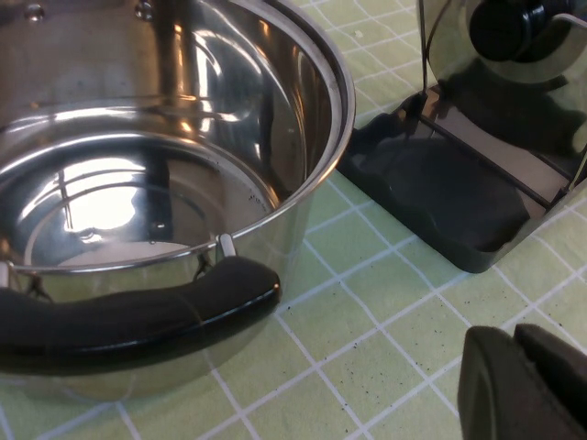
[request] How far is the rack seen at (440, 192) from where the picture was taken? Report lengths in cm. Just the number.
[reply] 40.3
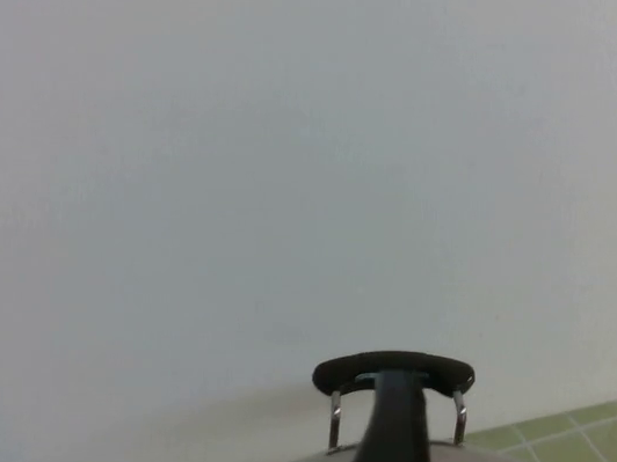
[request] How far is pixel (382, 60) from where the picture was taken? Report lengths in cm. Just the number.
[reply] 36.7
